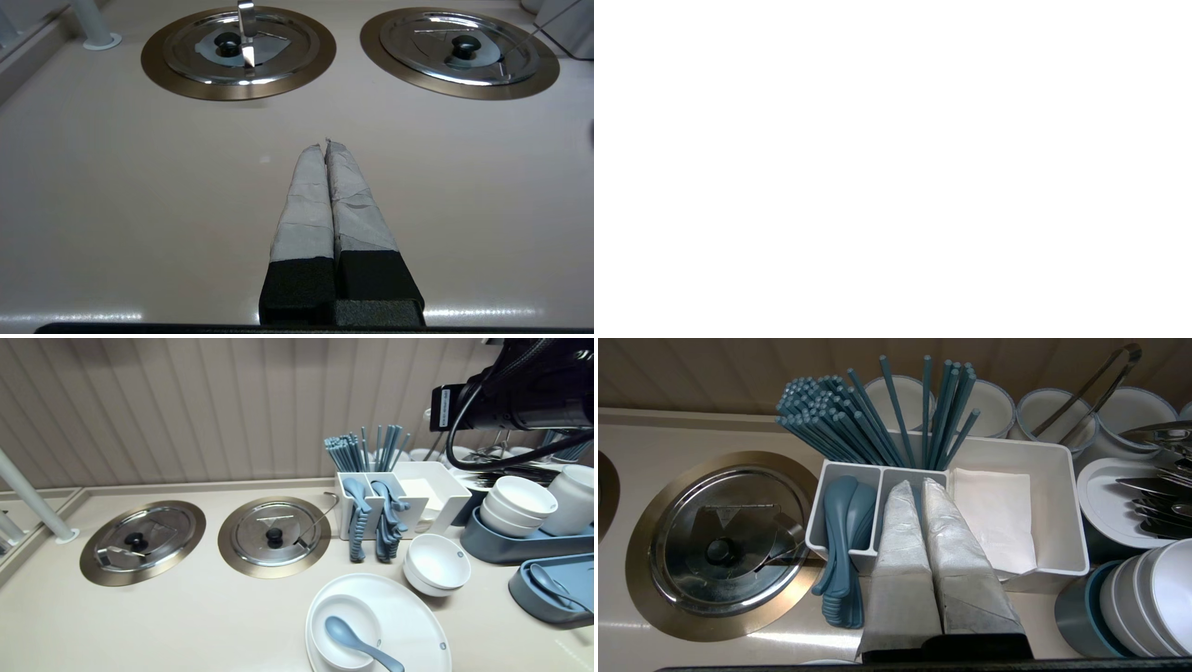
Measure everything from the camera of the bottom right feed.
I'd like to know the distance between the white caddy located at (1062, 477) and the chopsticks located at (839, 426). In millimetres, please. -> 259 mm
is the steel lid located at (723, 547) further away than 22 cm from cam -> yes
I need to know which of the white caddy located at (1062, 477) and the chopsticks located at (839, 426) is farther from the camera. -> the white caddy
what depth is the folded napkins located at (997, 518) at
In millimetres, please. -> 364 mm
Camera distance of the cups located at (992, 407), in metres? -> 0.411 m
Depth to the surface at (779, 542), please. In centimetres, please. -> 44.3 cm
